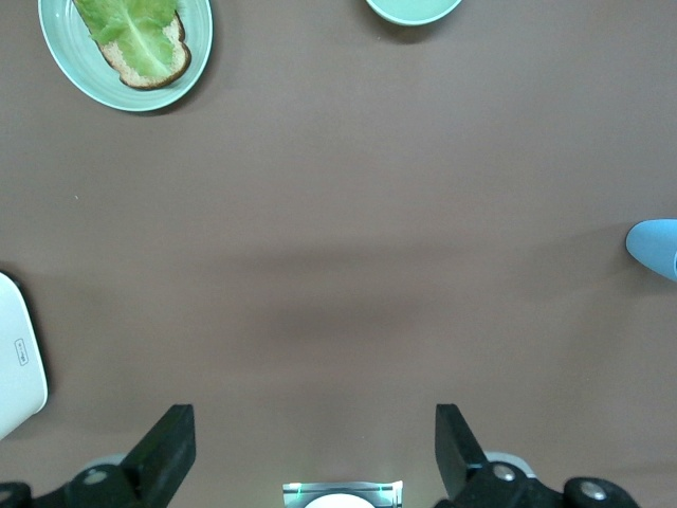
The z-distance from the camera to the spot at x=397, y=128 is 20.6in.
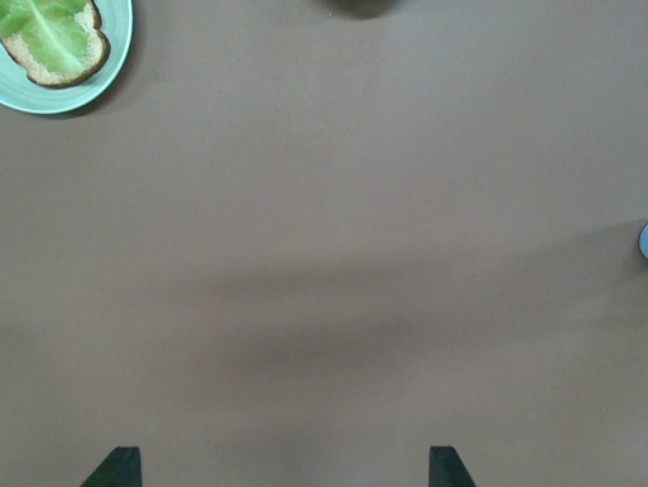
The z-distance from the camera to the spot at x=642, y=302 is 22.8in.
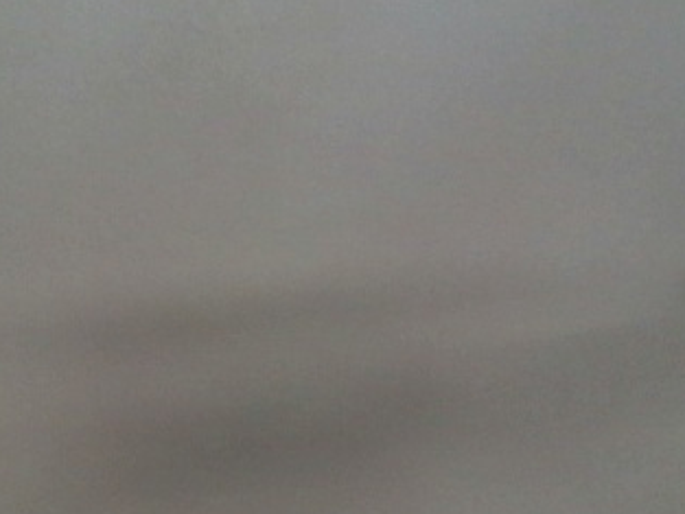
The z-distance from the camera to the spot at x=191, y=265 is 21.8in.
